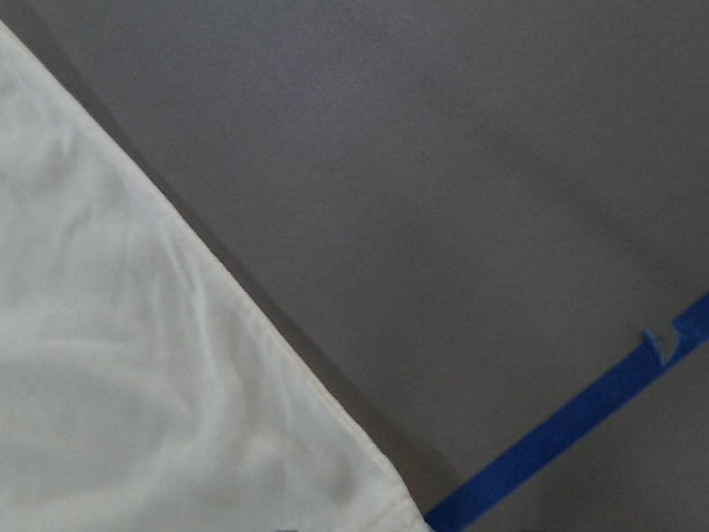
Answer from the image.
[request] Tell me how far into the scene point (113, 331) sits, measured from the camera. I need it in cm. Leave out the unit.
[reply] 17.8
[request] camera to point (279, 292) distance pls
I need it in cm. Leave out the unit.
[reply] 17.4
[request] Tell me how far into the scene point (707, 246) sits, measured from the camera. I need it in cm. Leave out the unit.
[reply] 15.6
